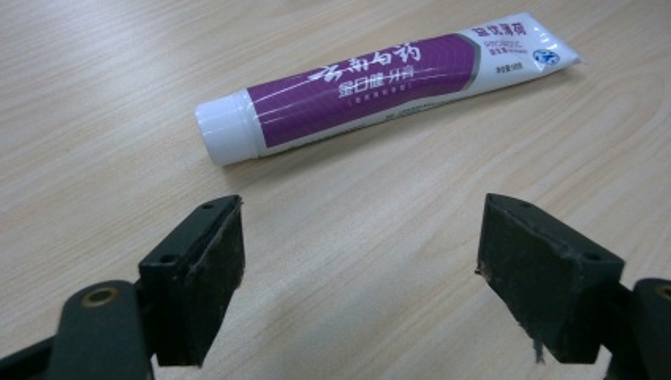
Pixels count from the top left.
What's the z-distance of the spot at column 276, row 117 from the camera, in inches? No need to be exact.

Approx. 6 inches.

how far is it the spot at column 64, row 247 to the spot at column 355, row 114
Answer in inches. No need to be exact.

Approx. 5 inches.

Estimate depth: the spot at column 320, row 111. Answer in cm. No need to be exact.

Approx. 15 centimetres.

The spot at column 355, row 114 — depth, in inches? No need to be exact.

Approx. 6 inches.

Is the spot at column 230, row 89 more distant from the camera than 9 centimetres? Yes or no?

Yes.

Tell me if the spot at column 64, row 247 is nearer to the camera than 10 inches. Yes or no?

Yes.

